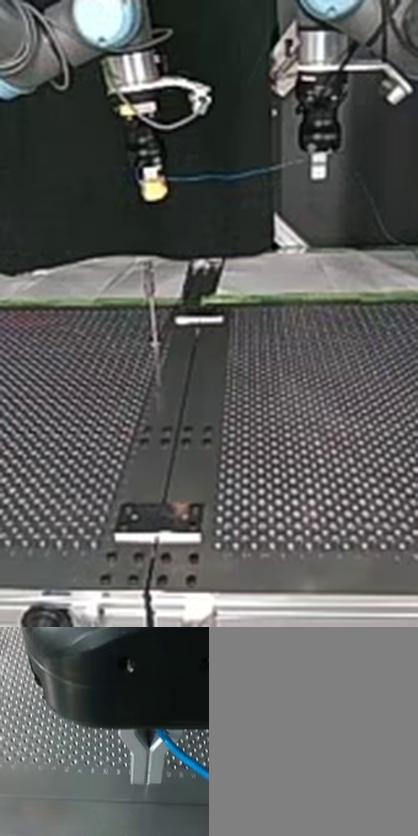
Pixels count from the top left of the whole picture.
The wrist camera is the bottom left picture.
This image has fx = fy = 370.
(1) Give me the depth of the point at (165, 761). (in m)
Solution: 0.601 m.
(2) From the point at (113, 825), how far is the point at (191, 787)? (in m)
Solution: 0.142 m.
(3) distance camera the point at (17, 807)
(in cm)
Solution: 51.5 cm.
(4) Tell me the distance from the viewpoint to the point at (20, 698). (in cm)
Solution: 68.1 cm.
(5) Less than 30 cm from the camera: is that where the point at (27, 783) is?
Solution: No.
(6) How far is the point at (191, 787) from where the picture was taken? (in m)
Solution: 0.565 m.
